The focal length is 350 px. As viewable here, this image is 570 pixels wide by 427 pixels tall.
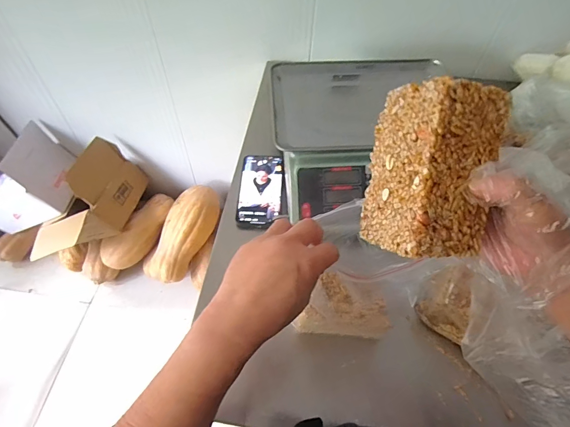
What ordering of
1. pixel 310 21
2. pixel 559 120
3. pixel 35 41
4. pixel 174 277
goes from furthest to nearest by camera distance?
pixel 174 277, pixel 35 41, pixel 310 21, pixel 559 120

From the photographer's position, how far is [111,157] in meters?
1.156

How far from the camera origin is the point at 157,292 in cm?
137.7

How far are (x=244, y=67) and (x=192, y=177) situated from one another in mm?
554

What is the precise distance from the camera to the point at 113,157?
1.163m

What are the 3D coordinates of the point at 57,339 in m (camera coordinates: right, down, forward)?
(-0.827, 0.458, 1.217)

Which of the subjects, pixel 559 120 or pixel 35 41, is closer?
pixel 559 120

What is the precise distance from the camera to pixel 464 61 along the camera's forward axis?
0.858m

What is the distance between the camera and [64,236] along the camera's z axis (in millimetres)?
1235

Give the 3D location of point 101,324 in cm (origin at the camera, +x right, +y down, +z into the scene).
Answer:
(-69.7, 42.2, 127.9)

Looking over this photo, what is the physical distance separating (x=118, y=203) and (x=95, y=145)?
20.3cm

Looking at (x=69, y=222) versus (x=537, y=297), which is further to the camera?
(x=69, y=222)

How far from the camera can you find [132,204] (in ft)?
3.990

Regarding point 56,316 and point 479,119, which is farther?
point 56,316

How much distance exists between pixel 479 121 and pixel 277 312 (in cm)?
18.9

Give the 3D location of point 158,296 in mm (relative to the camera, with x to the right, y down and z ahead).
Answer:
(-514, 337, 1375)

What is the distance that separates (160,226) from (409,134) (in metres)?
1.162

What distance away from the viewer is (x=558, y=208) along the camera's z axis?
0.750 feet

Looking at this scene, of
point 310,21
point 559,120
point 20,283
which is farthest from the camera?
point 20,283

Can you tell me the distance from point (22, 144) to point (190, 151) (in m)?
0.544

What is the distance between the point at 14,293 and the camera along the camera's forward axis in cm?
130.1

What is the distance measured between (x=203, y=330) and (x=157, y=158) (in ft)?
3.804

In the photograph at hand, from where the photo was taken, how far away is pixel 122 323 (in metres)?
1.310
